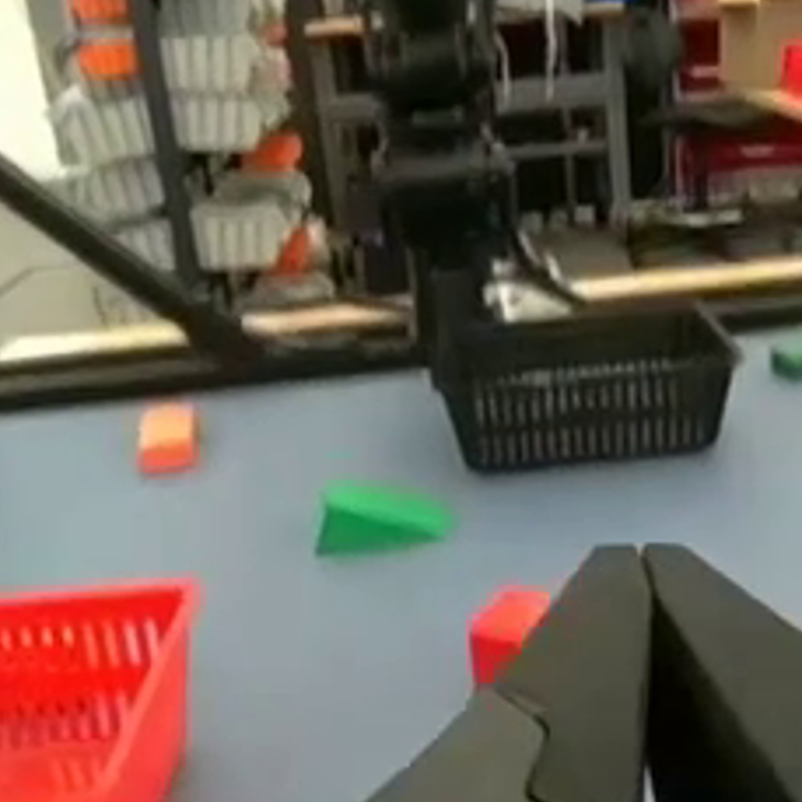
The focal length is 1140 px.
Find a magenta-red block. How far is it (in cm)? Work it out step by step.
Pixel: (488, 628)
Opposite edges: (470, 664), (533, 589)
Size in pixels = sqrt((533 - 470)^2 + (664 - 589)^2) = 98 px
Actual size: about 3.3 cm
Depth = focal length * actual size / size in pixels = 1140 * 3.3 / 98 = 38.4 cm
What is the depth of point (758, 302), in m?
0.75
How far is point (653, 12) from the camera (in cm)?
375.0
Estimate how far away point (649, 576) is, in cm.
9.7
